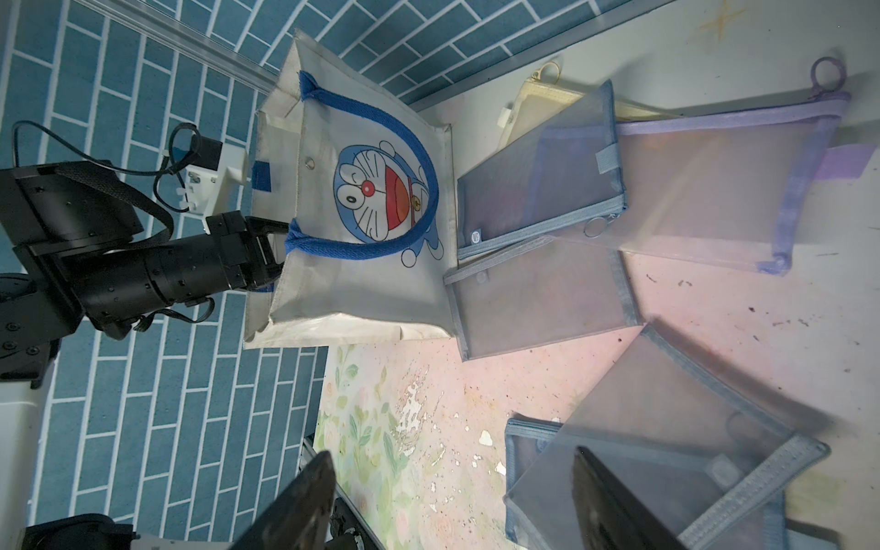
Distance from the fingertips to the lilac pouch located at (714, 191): 29.9 centimeters.
